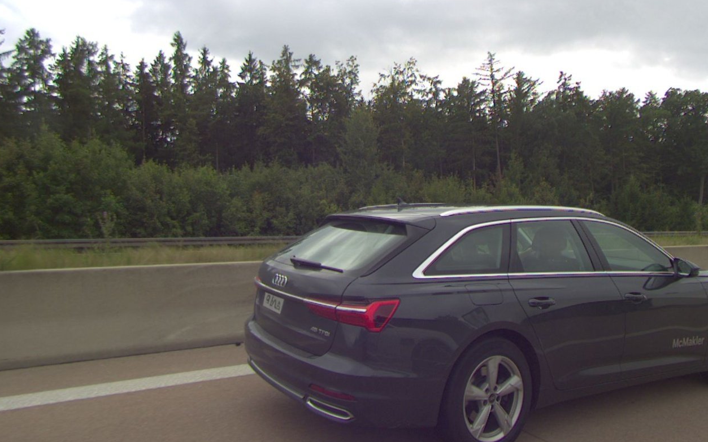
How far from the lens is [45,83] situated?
7276 cm

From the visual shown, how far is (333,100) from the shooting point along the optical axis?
78966 millimetres

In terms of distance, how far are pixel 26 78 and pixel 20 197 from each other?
38.6m

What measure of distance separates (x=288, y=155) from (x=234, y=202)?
32261 mm

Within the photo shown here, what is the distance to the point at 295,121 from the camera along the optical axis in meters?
73.9

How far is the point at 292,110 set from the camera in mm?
73913

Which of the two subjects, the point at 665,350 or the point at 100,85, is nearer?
the point at 665,350

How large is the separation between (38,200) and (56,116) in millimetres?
41983

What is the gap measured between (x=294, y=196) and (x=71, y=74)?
45359mm

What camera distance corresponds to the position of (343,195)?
48748 millimetres

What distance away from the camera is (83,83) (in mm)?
74219

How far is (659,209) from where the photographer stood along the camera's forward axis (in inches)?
2811

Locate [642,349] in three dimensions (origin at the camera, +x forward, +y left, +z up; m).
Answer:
(6.04, -3.07, -1.31)

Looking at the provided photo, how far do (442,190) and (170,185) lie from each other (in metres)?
26.2

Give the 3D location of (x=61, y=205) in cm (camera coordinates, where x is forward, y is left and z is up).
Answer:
(4101, 2183, 115)

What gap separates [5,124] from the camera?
2576 inches

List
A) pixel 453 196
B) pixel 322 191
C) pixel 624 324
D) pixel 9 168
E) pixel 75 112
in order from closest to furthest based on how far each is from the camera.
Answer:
1. pixel 624 324
2. pixel 9 168
3. pixel 322 191
4. pixel 453 196
5. pixel 75 112

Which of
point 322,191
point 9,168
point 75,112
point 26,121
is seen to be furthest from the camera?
point 75,112

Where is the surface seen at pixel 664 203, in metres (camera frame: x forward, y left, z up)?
(74.15, -40.81, 2.29)

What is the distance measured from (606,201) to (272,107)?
155ft

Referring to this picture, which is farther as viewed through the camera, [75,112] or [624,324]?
[75,112]

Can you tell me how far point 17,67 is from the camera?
225 feet

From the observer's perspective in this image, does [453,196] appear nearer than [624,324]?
No
